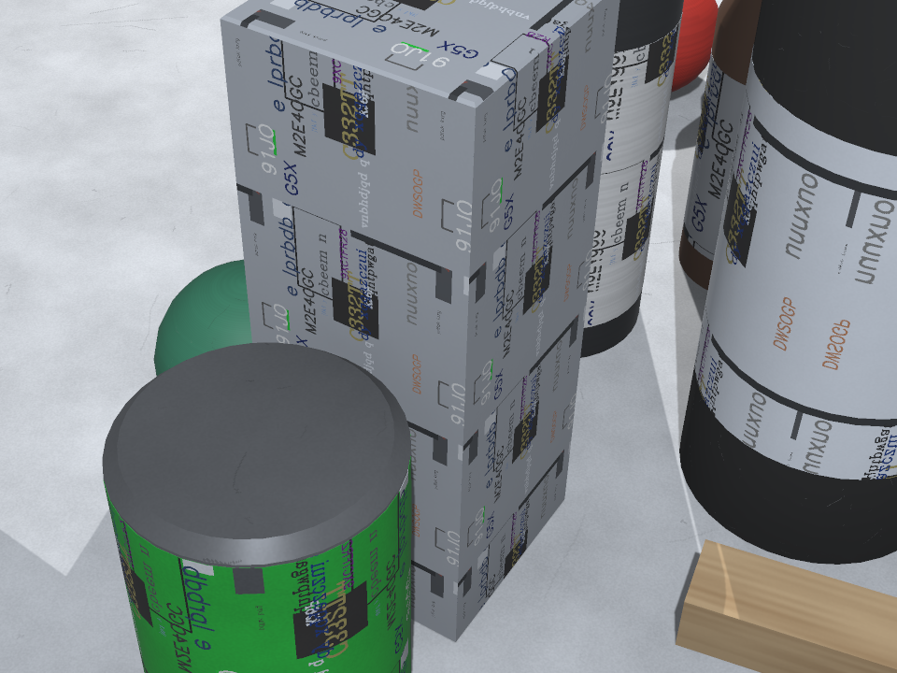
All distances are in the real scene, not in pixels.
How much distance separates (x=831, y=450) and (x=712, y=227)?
0.14 meters

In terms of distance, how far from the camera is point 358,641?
0.34 metres

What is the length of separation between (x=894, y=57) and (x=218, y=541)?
19.5 centimetres

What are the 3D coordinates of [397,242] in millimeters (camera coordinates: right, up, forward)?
(-12, 23, 332)

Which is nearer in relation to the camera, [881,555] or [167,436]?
[167,436]

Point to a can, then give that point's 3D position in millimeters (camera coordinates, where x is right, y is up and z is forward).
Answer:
(264,515), at (-41, -40, 312)

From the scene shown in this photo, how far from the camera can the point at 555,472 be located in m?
0.44

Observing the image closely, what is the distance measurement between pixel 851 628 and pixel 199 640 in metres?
0.19

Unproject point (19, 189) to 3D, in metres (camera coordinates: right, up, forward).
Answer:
(-0.184, 0.063, 0.592)

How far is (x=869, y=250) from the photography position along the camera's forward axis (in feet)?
1.20

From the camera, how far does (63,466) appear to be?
0.47 metres

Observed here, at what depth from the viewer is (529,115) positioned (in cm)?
32.1

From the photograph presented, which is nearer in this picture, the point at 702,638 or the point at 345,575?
the point at 345,575

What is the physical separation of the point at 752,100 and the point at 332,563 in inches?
6.77

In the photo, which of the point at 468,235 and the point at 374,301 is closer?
the point at 468,235

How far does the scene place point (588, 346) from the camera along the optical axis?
1.690 feet

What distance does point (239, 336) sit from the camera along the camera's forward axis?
1.419 feet

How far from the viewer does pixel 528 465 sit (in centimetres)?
41.7
